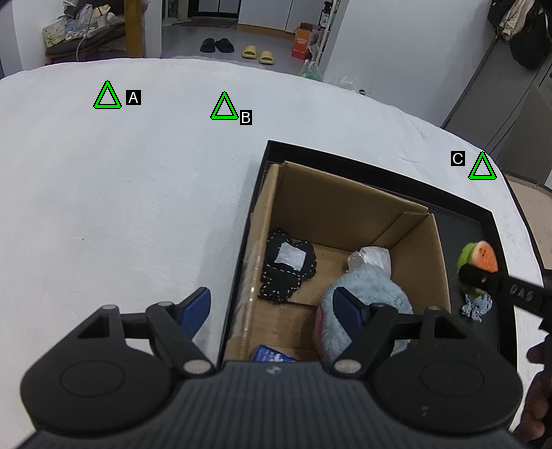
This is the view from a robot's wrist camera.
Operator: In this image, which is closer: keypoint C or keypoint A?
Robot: Keypoint A.
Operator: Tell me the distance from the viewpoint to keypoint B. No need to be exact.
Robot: ~16 inches.
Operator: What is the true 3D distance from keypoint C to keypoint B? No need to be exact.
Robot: ~25 inches.
